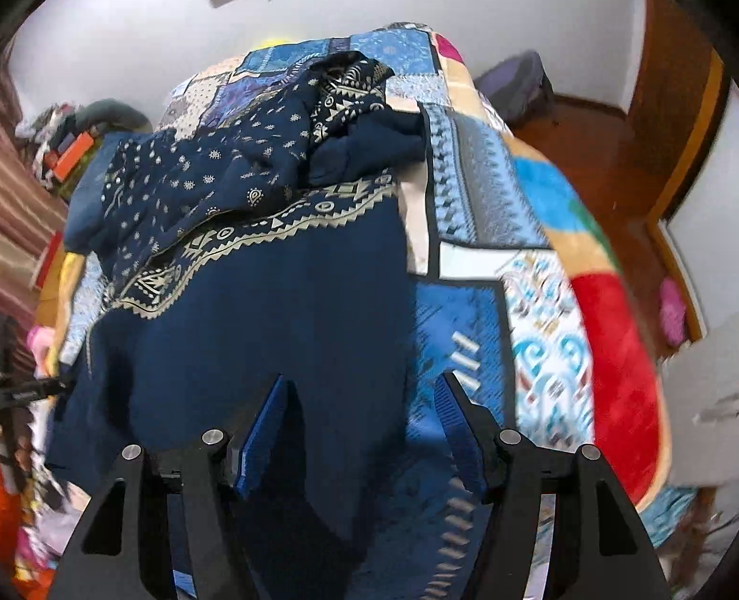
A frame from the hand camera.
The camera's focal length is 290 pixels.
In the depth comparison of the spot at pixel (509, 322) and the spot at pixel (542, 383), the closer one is the spot at pixel (542, 383).
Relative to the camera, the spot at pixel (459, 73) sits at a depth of 50.3 centimetres.
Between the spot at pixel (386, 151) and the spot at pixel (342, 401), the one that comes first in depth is the spot at pixel (342, 401).
